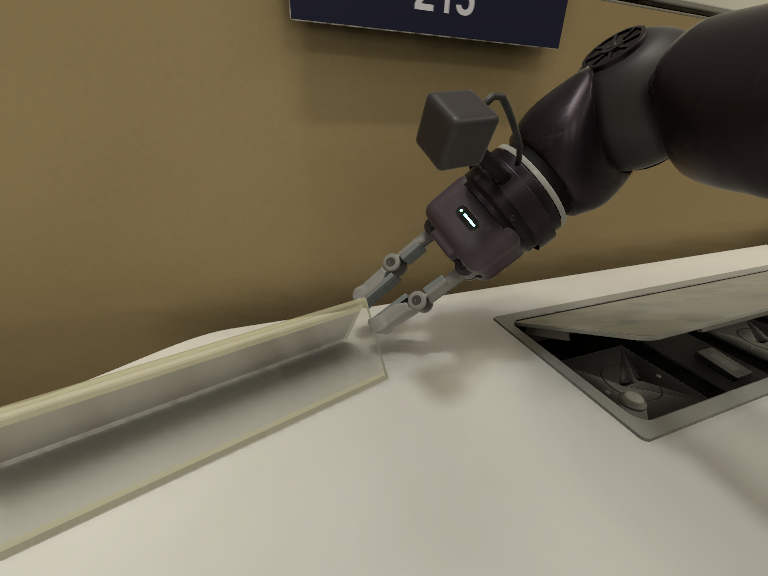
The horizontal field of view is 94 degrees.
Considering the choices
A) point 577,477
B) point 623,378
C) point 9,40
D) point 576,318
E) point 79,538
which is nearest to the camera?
point 79,538

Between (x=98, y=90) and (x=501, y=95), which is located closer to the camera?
(x=501, y=95)

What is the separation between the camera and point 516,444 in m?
0.189

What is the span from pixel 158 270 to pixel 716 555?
0.351m

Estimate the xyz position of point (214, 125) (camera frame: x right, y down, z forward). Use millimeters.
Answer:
(-116, -111, 247)

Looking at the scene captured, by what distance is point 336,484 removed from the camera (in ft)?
0.545

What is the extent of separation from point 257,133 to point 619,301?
0.342m

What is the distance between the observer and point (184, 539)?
0.143 meters

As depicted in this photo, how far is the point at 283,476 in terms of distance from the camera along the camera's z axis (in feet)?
0.554

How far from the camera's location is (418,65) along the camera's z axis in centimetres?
27.8

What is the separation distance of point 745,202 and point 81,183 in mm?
758

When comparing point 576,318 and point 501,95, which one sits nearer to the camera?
point 501,95

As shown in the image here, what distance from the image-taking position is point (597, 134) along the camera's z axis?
0.195 meters

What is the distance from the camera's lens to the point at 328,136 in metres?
0.276

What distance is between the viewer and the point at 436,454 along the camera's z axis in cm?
18.2

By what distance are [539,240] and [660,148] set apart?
0.075m

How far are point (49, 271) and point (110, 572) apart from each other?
0.688 ft

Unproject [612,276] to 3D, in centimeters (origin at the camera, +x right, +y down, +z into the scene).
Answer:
(25.0, -1.3, 39.5)

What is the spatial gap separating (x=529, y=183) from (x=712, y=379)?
0.266 meters

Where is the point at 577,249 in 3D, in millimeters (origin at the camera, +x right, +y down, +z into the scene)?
(229, -45, 427)

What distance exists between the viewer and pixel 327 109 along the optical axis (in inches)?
10.56

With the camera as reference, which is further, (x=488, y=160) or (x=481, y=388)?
(x=481, y=388)

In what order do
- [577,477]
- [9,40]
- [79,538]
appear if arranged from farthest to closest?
[9,40] > [577,477] > [79,538]
